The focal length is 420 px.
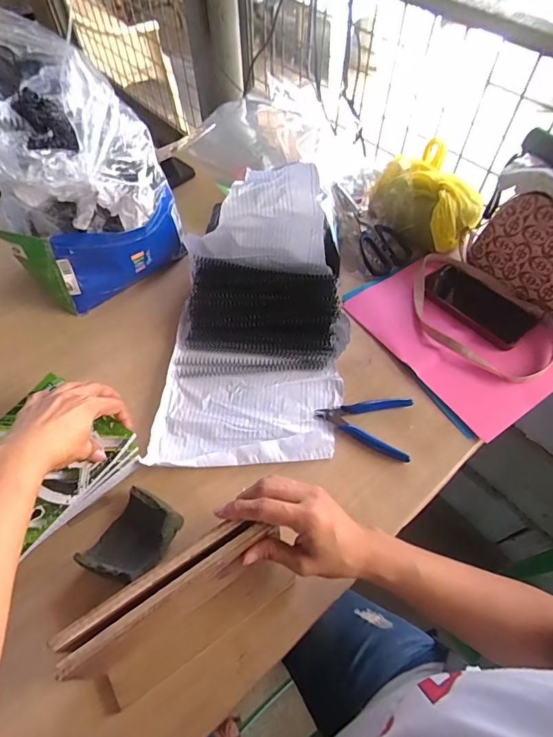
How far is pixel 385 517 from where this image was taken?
1.652 ft

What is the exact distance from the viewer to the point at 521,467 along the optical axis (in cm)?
99.3

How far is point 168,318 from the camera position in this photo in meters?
0.666

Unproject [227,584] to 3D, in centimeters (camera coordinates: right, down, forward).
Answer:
(-5.2, 22.9, 44.3)

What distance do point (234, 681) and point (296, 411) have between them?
30.3cm

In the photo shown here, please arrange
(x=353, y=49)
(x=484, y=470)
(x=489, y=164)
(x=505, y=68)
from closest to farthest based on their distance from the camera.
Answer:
(x=505, y=68) → (x=489, y=164) → (x=353, y=49) → (x=484, y=470)

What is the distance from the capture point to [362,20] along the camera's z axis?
744 mm

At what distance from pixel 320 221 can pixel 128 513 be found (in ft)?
1.515

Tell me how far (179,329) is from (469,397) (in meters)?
0.449

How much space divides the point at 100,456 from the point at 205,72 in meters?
0.983

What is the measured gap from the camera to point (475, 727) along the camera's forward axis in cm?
24.8

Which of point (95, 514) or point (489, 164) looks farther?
point (489, 164)

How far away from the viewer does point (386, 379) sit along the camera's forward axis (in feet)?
1.989

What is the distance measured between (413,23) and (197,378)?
0.666 m

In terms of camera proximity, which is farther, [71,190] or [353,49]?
[353,49]

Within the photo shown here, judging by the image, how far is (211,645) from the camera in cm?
42.5

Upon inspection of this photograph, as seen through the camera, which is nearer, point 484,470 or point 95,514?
point 95,514

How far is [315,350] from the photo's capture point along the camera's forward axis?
2.030ft

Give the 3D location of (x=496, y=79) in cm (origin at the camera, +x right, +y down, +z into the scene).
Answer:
(32.4, -42.6, 61.7)

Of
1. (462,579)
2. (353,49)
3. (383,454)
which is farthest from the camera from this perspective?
(353,49)

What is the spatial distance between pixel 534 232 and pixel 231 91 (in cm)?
77.9

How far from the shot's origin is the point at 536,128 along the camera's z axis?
590 millimetres

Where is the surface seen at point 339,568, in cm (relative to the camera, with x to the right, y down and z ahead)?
(5.6, 17.9, 37.5)
